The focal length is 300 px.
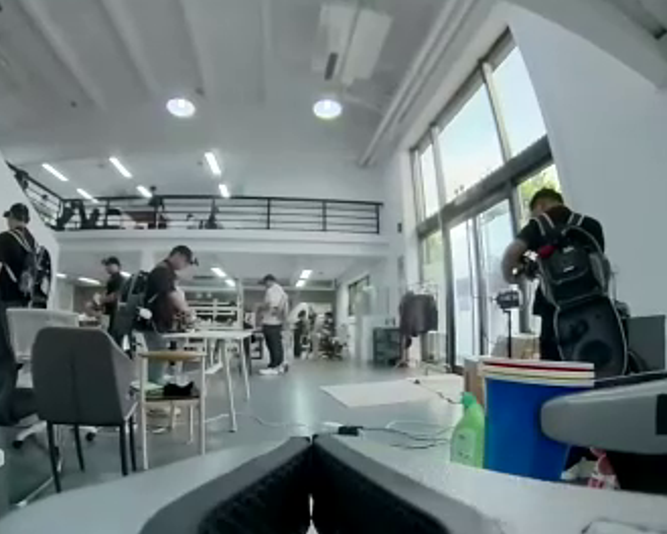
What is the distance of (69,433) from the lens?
1538 mm

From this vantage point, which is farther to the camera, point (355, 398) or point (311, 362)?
point (311, 362)

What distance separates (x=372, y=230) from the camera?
6649mm

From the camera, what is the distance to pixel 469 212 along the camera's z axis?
13.890 ft

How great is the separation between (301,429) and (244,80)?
6.464 m

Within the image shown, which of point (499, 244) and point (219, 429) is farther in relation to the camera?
point (499, 244)

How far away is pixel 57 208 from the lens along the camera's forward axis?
547.6 centimetres

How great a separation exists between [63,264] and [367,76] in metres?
7.374

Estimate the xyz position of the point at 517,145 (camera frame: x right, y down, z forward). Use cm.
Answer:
(224.6, -148.3, 332.9)

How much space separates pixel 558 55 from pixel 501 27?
1.374 metres

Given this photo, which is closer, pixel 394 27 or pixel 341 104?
pixel 394 27

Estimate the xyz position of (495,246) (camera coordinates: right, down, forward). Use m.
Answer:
(2.118, -0.274, 3.781)

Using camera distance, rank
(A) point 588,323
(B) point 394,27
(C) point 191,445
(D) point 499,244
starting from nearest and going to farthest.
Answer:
1. (A) point 588,323
2. (C) point 191,445
3. (D) point 499,244
4. (B) point 394,27

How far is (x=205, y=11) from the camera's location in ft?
13.415

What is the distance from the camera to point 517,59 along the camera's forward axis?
3.172m

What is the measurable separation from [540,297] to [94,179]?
8.744m

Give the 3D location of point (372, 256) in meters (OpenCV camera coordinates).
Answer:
(0.811, -0.215, 6.417)

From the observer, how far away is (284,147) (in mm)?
6627

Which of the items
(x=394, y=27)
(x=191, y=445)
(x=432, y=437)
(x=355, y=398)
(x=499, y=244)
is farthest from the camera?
(x=394, y=27)

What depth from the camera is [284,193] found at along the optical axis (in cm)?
667.4

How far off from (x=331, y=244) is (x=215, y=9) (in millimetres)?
4844

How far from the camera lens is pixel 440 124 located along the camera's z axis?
495.9 centimetres

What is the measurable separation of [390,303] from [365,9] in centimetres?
505.7
